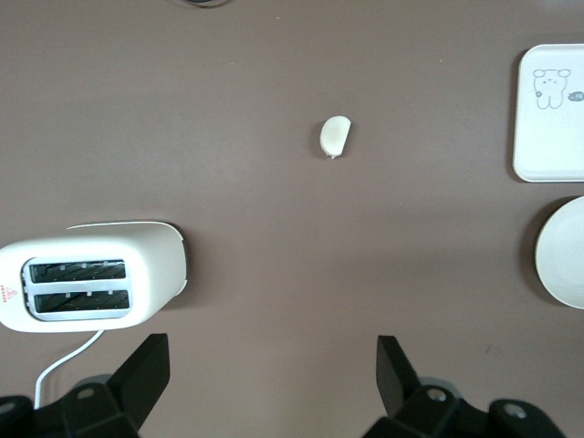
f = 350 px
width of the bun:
0.045 m.
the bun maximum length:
0.068 m.
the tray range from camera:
0.592 m.
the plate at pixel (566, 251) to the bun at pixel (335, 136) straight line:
0.451 m.
